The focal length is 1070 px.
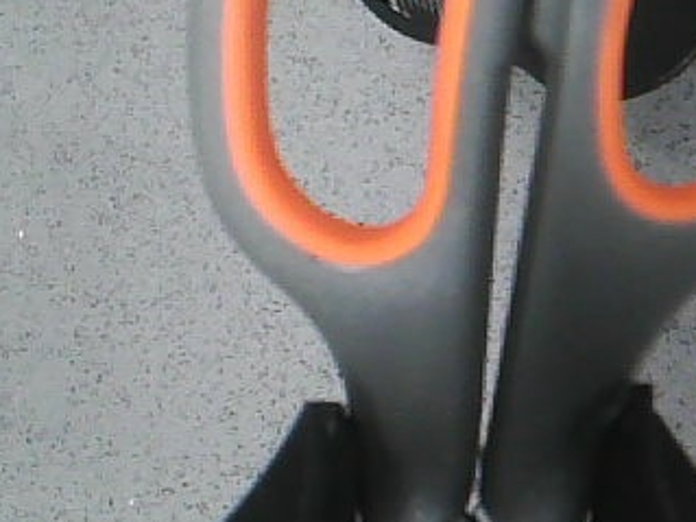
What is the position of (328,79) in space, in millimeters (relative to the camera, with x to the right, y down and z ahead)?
(-8, -70, 414)

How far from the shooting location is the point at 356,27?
1.338 feet

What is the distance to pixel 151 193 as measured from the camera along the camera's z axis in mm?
460

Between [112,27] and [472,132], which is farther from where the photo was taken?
[112,27]

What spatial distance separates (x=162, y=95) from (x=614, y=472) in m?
0.386

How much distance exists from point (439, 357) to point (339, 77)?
0.313 meters

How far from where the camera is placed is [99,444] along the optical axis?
1.519 ft

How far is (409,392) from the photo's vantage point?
110 mm

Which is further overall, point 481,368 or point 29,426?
point 29,426

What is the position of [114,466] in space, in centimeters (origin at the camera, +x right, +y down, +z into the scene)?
(-9.2, 8.1, 45.7)

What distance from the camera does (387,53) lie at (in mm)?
399

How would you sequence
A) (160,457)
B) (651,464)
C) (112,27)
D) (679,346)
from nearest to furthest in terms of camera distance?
(651,464), (679,346), (160,457), (112,27)

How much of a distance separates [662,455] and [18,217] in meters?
0.443

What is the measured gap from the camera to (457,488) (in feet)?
0.372

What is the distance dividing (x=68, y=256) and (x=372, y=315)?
0.395 meters

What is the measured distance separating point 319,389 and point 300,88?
11.6 cm

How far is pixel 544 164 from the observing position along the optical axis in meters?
0.104

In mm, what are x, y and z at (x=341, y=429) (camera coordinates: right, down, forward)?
(0, 16, 107)

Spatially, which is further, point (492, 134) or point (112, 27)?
point (112, 27)

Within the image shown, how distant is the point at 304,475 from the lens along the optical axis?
9.7cm

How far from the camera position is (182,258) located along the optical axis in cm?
44.7

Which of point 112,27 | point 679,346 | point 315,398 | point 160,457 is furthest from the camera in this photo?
point 112,27
